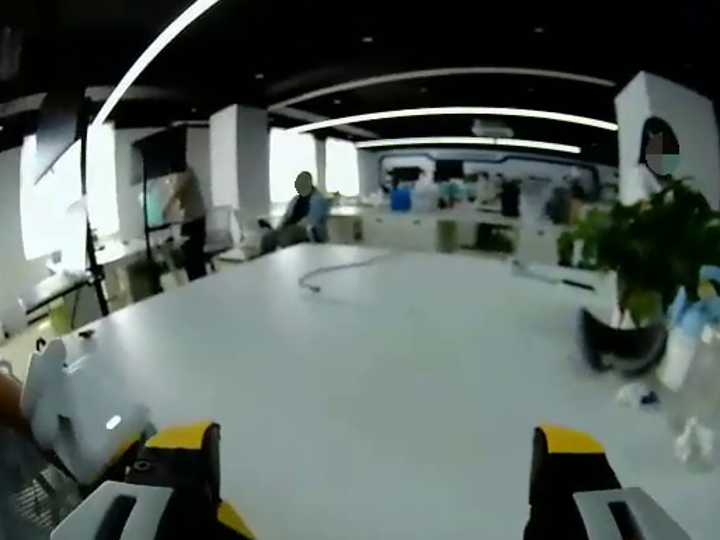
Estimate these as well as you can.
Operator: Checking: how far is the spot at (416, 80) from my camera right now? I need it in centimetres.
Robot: 358.4 centimetres
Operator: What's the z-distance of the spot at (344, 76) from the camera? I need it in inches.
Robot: 136.6 inches
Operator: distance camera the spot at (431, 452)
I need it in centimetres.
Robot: 26.0 centimetres
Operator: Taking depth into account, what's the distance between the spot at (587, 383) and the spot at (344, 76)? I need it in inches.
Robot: 168.5 inches
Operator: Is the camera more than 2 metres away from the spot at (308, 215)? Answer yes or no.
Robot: yes
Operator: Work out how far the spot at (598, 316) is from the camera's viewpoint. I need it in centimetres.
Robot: 51.7 centimetres
